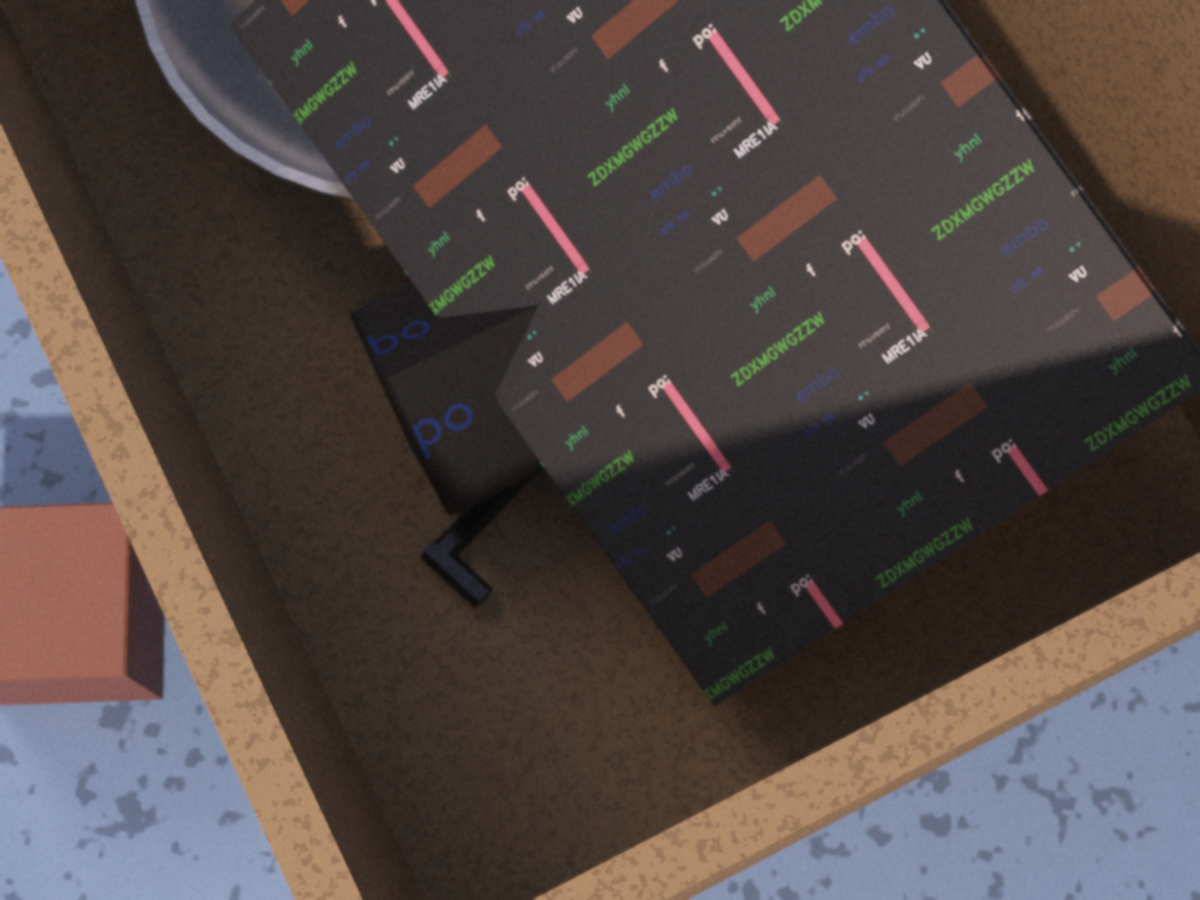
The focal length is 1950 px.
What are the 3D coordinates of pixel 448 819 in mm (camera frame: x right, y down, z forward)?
(-39, 95, 501)

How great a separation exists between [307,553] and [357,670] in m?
0.034

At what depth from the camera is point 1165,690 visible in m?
0.514

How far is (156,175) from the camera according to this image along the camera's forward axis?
21.54 inches

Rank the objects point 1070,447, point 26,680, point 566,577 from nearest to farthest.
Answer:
point 1070,447 < point 26,680 < point 566,577

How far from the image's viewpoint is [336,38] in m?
0.480

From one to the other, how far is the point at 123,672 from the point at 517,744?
0.103 meters

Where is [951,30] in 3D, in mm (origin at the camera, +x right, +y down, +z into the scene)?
(78, -93, 432)

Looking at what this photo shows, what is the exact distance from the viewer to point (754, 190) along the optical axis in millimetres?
453

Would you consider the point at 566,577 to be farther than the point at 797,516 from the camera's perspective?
Yes

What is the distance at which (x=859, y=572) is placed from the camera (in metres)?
0.463

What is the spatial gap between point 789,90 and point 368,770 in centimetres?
20.3

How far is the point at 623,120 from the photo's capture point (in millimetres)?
460

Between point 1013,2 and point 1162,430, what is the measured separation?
0.122 meters

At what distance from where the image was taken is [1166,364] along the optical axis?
0.431 metres

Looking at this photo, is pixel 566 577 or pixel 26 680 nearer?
pixel 26 680

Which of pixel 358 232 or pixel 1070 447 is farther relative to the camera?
pixel 358 232

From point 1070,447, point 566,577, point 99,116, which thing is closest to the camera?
point 1070,447

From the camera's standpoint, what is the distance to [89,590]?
0.476 meters

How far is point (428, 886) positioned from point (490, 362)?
13.5 cm

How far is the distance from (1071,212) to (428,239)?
155 millimetres

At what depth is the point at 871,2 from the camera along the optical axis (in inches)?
17.19

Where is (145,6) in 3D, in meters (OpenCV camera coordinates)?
(-0.119, -0.116, 0.512)
